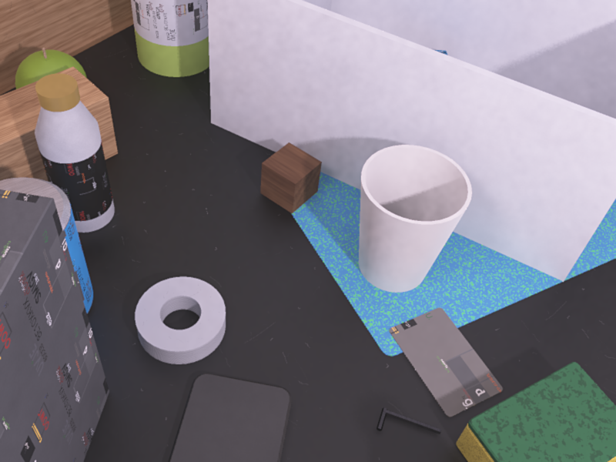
Taking 20 centimetres as the threshold, is the spot at (522, 430) beyond it from the camera? Answer yes or no. Answer: Yes
The card at (445, 361) and the spot at (57, 411): which is further from the camera? Answer: The card at (445, 361)
the spot at (242, 65) vs the spot at (182, 298), which is further away Answer: The spot at (242, 65)
Please determine whether the spot at (531, 51) is closer to the camera than the spot at (438, 347). Answer yes or no. Answer: No
Give the 3D distance separating the cup at (412, 196) and the spot at (72, 460). A rough figure will do. Say it as you would aloud. Answer: Thirty-three centimetres
For this image, is the camera closer to the cup at (412, 196) or not, when compared with the spot at (72, 460)? Answer yes or no. Answer: No
